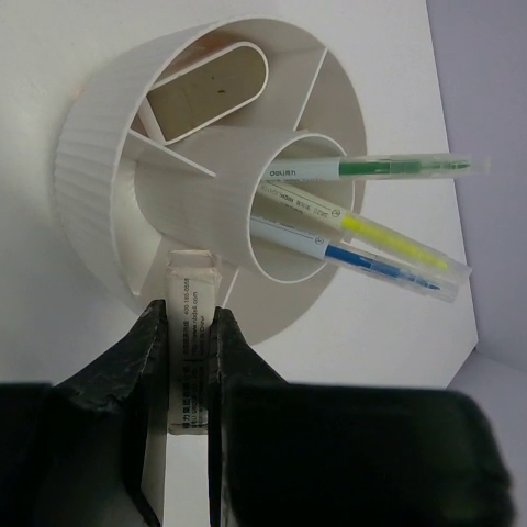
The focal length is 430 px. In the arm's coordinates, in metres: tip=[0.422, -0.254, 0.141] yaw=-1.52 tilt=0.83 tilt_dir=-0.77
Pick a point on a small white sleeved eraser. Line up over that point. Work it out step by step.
Small white sleeved eraser: at (191, 289)
Where the gripper would land: (64, 237)
Error right in the image ~ -0.010 m (as if seen from straight overhead; perspective puts the point's pixel right of the landing spot)
Error up in the image ~ 0.018 m (as if seen from straight overhead; perspective puts the point's pixel below the landing spot)
Image right, in the arm's axes = (cos(yaw), sin(yaw)) = (cos(-1.52), sin(-1.52)) = (0.051, -0.999)
Image up, in the arm's axes = (-sin(yaw), cos(yaw)) = (0.999, 0.051)
Move = error right * image right + error up * image up = -0.010 * (0.051, -0.999) + 0.018 * (0.999, 0.051) = (0.017, 0.011) m
New position = tip + move = (0.422, -0.254) + (0.017, 0.011) = (0.439, -0.243) m
Length of the move = sqrt(0.017**2 + 0.011**2) = 0.02025 m
Lined up already (within 0.02 m)? 0.02025 >= 0.02, so no
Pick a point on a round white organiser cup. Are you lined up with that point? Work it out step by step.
Round white organiser cup: at (93, 165)
Where the gripper would land: (64, 237)
Error right in the image ~ -0.012 m (as if seen from straight overhead; perspective puts the point's pixel right of the landing spot)
Error up in the image ~ 0.048 m
Image right, in the arm's axes = (cos(yaw), sin(yaw)) = (cos(-1.52), sin(-1.52)) = (0.051, -0.999)
Image up, in the arm's axes = (-sin(yaw), cos(yaw)) = (0.999, 0.051)
Move = error right * image right + error up * image up = -0.012 * (0.051, -0.999) + 0.048 * (0.999, 0.051) = (0.047, 0.014) m
New position = tip + move = (0.422, -0.254) + (0.047, 0.014) = (0.469, -0.240) m
Length of the move = sqrt(0.047**2 + 0.014**2) = 0.049 m
Lined up (within 0.02 m)? 0.049 >= 0.02, so no
